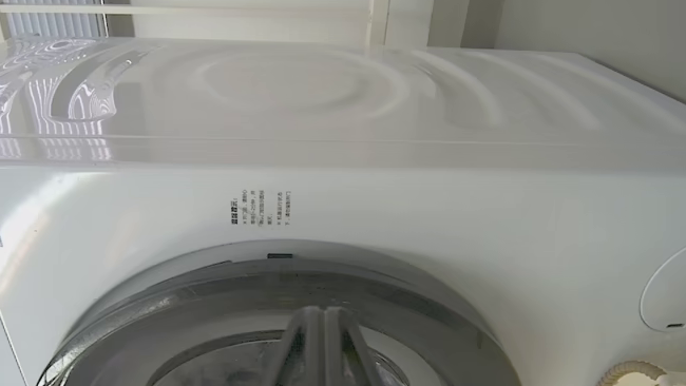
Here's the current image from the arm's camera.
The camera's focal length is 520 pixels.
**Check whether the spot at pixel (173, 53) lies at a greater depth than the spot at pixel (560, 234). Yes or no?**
yes

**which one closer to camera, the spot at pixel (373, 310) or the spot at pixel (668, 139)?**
spot at pixel (373, 310)

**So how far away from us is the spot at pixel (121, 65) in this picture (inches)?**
21.7

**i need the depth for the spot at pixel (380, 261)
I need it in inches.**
15.7

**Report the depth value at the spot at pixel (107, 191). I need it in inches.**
14.2

